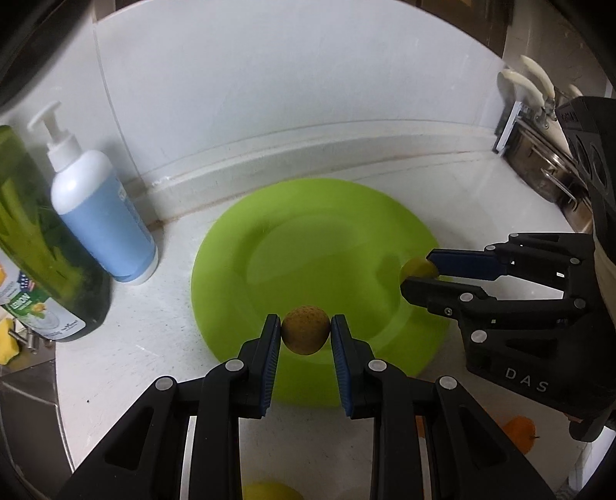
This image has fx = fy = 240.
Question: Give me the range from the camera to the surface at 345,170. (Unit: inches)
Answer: The surface at 345,170 sits about 11.7in away.

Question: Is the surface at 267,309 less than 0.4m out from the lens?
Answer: yep

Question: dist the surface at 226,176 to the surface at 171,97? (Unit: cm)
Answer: Estimated: 11.0cm.

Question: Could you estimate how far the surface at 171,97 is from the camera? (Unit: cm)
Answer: I'd say 15.3cm.

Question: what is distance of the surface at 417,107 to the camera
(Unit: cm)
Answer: Somewhere near 27.2cm.

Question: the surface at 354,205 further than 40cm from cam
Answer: nope

